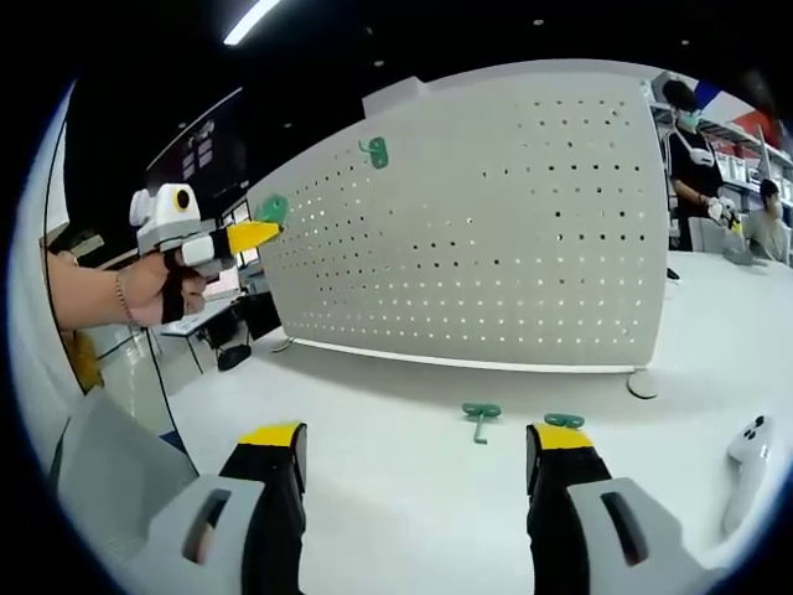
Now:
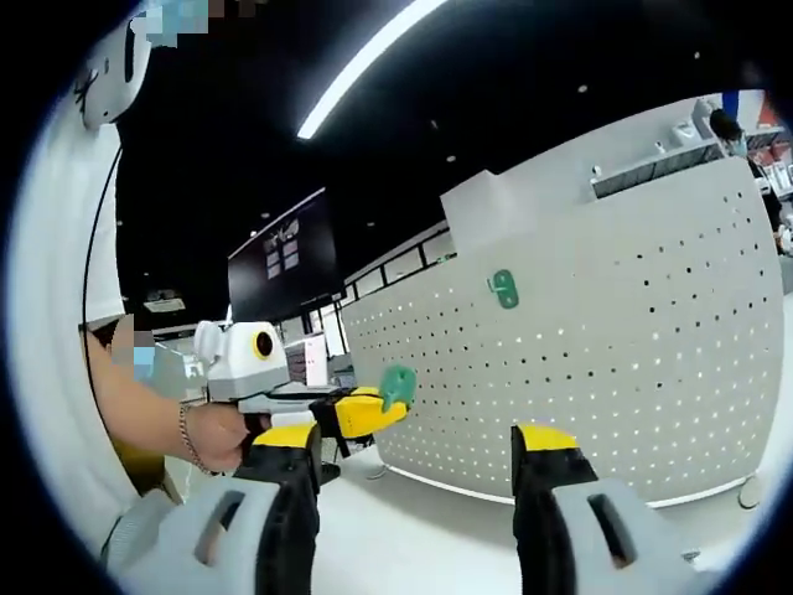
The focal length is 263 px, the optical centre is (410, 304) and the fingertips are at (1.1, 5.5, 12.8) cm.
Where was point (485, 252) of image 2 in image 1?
[367, 125]
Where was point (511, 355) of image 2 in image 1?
[380, 208]
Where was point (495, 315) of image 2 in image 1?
[368, 175]
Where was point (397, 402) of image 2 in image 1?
[272, 222]
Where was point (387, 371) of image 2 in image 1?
[266, 201]
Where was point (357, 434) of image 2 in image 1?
[241, 249]
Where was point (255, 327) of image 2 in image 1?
[177, 187]
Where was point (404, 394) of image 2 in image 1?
[278, 217]
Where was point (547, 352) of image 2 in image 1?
[411, 205]
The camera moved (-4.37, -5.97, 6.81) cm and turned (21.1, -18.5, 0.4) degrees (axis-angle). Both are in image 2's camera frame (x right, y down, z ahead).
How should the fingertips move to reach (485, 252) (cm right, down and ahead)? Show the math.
In image 1: (367, 125)
Lens distortion: too large to triangulate
Depth: about 29.9 cm
Right of the camera: about 8.8 cm
Down from the camera: about -6.2 cm
Offset = (right, down, depth) - fingertips = (8.8, -6.2, 29.9) - (1.1, 5.5, 12.8) = (7.7, -11.7, 17.1) cm
Would the fingertips close on that exact spot? no
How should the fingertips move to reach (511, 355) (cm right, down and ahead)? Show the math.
In image 1: (380, 208)
Lens distortion: too large to triangulate
Depth: about 28.8 cm
Right of the camera: about 11.7 cm
Down from the camera: about 5.9 cm
Offset = (right, down, depth) - fingertips = (11.7, 5.9, 28.8) - (1.1, 5.5, 12.8) = (10.6, 0.4, 16.0) cm
Would the fingertips close on that exact spot? no
